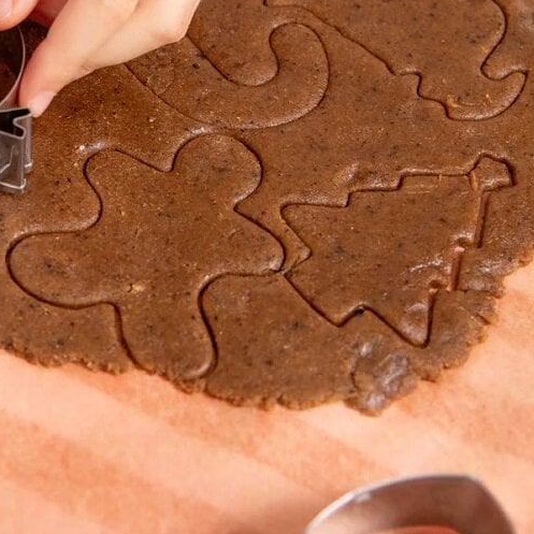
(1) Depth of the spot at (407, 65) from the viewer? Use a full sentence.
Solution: The spot at (407, 65) has a depth from the camera of 48.3 centimetres.
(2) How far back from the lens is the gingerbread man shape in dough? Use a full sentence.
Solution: The distance from the camera to the gingerbread man shape in dough comes out to 44.7 centimetres.
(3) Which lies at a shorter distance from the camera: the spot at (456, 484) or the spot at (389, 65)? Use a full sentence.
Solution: Comparing the spot at (456, 484) and the spot at (389, 65), the smaller distance from the camera belongs to the spot at (456, 484).
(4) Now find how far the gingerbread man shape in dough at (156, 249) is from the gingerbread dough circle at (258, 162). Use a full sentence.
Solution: The real-world distance between the gingerbread dough circle at (258, 162) and the gingerbread man shape in dough at (156, 249) is approximately 3.6 centimetres.
